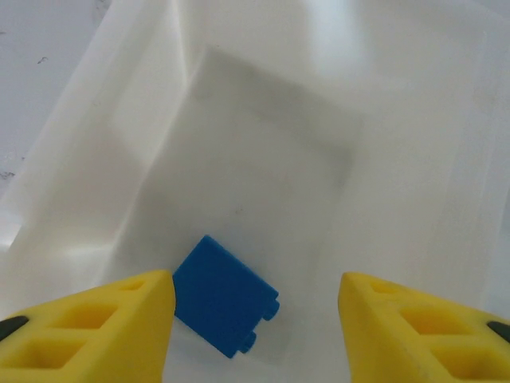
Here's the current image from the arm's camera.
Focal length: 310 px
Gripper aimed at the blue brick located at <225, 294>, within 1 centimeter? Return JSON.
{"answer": false}
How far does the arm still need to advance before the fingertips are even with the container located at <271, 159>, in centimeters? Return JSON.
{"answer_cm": 9}
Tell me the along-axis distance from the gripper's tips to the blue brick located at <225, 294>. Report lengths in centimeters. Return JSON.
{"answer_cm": 2}
